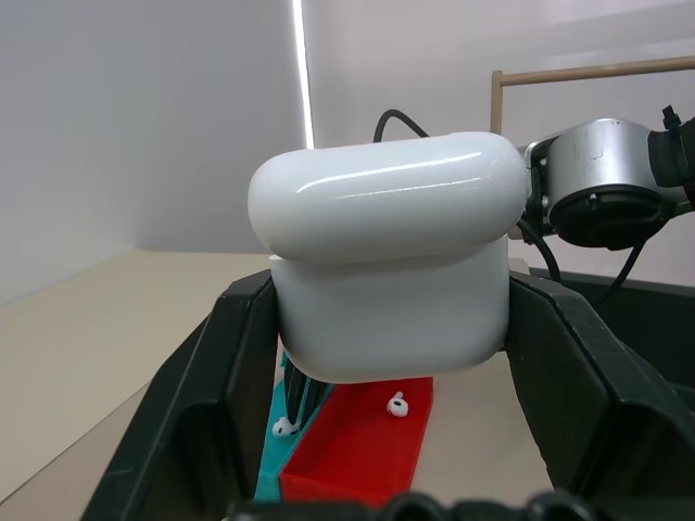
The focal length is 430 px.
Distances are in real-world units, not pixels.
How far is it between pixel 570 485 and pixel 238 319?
6.1 cm

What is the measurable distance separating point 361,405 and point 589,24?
942 millimetres

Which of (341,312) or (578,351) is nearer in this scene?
(578,351)

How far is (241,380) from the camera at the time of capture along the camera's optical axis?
6.7cm

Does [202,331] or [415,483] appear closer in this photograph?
[202,331]

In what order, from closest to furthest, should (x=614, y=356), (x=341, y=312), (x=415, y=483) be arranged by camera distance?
(x=614, y=356)
(x=341, y=312)
(x=415, y=483)

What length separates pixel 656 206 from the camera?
0.255 m

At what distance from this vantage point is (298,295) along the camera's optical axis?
0.293ft

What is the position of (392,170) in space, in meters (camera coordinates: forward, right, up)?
(0.076, 0.008, 0.016)

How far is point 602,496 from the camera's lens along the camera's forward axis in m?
0.064

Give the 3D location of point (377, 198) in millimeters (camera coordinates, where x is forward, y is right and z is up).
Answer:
(75, 5, 11)

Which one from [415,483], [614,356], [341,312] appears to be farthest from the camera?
[415,483]

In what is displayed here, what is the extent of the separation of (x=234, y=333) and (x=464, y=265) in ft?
0.151

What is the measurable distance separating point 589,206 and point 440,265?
0.708 ft

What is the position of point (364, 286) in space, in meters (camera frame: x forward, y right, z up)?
(0.088, 0.003, -0.005)

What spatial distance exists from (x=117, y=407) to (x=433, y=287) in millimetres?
407

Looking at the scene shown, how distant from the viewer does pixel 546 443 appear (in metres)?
0.074

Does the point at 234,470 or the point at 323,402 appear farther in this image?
the point at 323,402

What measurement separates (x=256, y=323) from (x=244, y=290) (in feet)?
0.034

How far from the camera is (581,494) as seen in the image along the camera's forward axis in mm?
65

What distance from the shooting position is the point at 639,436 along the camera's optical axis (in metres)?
0.059

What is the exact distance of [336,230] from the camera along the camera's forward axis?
7.6 centimetres

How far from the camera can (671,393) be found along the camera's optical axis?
5.9 centimetres
